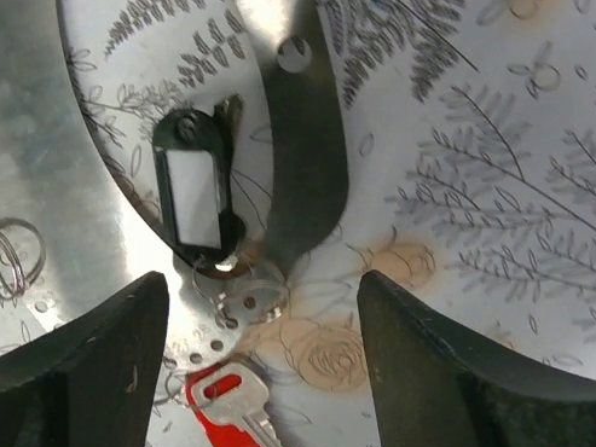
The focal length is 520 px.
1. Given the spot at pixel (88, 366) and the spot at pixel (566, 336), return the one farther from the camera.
Farther: the spot at pixel (566, 336)
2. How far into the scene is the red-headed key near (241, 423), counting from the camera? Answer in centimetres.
About 18.5 cm from the camera.
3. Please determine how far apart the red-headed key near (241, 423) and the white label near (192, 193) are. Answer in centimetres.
8.6 cm or so.
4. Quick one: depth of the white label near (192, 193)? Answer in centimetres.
15.4 cm from the camera.
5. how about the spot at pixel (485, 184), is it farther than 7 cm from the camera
yep
